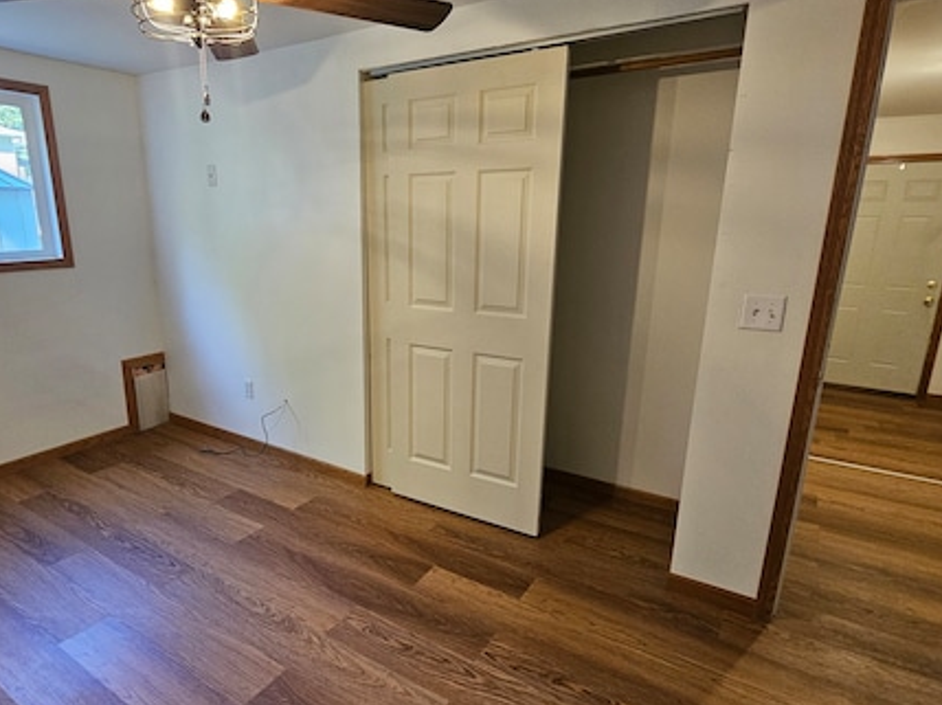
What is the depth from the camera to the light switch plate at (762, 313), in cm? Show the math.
Edges: (740, 313), (785, 313)
Physical size parallel to the image plane ≈ 15.0 cm
Size in pixels = 785 - 740 = 45 px
Focal length ≈ 560 px
Depth = focal length * physical size / size in pixels = 560 * 15.0 / 45 = 186.7 cm
